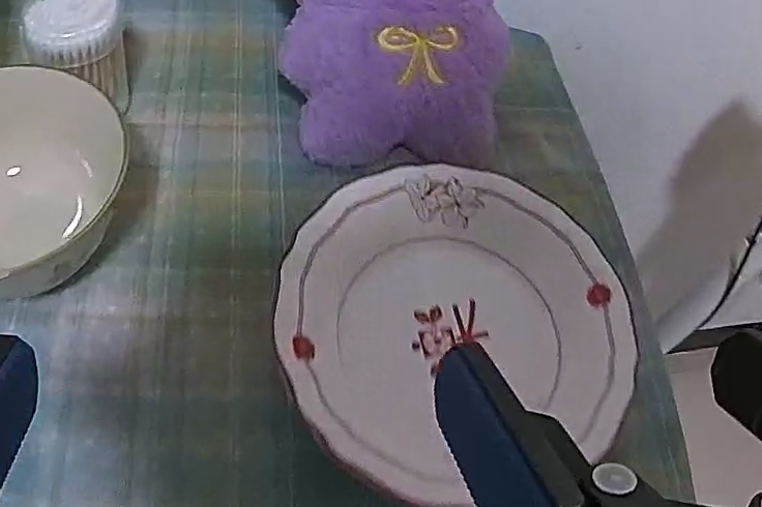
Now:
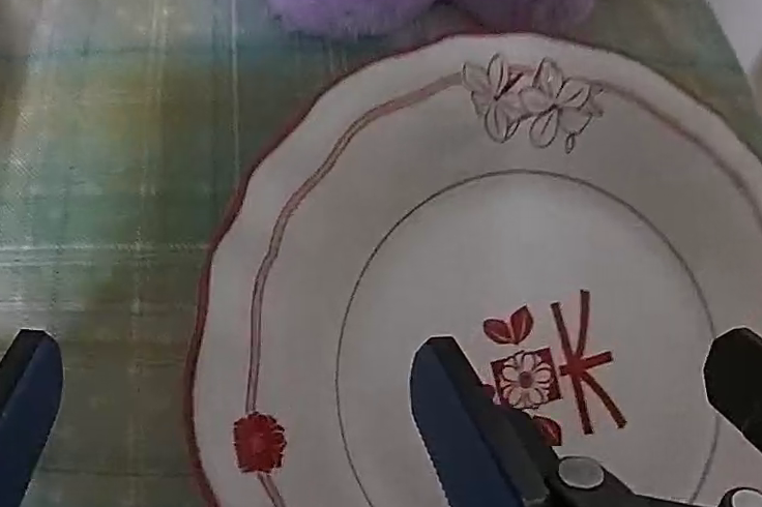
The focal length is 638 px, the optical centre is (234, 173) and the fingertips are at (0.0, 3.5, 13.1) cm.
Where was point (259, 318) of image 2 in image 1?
[302, 299]
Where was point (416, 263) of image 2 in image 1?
[379, 281]
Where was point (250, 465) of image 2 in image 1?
[300, 356]
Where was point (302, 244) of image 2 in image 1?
[321, 267]
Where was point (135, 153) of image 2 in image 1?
[226, 223]
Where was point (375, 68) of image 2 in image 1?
[359, 182]
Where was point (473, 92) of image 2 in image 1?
[409, 195]
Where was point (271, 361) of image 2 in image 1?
[308, 321]
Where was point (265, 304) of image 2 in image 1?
[305, 293]
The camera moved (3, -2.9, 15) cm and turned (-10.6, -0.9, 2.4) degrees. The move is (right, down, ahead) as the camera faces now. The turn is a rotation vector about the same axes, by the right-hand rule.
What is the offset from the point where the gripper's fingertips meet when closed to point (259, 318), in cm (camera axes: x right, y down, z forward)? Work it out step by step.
In image 1: (302, 299)
Lens distortion: small
Corrected for the turn = (302, 299) rotated by (10.6, 0.9, -2.4) degrees = (314, 176)
Shift in y = 176 - 318 = -142 px
Pixels from centre = 176 - 173 = 3 px
Depth = (focal length * move down - pixels from centre * move ahead) / shift = (638 * (-2.9) - 3 * 15) / (-142) = (-1850.2 - 45) / (-142) = -1895.2 / (-142) = 13.3 cm
Right of the camera = (x - centre x) * depth / focal length = (259 - 234) * 13.3 / 638 = 0.5 cm
Down from the camera = (y - centre y) * depth / focal length = (318 - 173) * 13.3 / 638 = 3.0 cm
Offset = (right, down, depth) - fingertips = (0.5, 3.0, 13.3) - (0.0, 3.5, 13.1) = (0.5, -0.5, 0.2) cm
Between the fingers? yes
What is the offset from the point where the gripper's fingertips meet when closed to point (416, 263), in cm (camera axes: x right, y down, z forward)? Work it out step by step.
In image 1: (379, 281)
Lens distortion: small
Corrected for the turn = (379, 281) rotated by (10.6, 0.9, -2.4) degrees = (390, 156)
Shift in y = 156 - 263 = -107 px
Pixels from centre = 156 - 173 = -17 px
Depth = (focal length * move down - pixels from centre * move ahead) / shift = (638 * (-2.9) - (-17) * 15) / (-107) = (-1850.2 - (-255)) / (-107) = -1595.2 / (-107) = 14.9 cm
Right of the camera = (x - centre x) * depth / focal length = (416 - 234) * 14.9 / 638 = 4.3 cm
Down from the camera = (y - centre y) * depth / focal length = (263 - 173) * 14.9 / 638 = 2.1 cm
Offset = (right, down, depth) - fingertips = (4.3, 2.1, 14.9) - (0.0, 3.5, 13.1) = (4.3, -1.4, 1.8) cm
Between the fingers? no
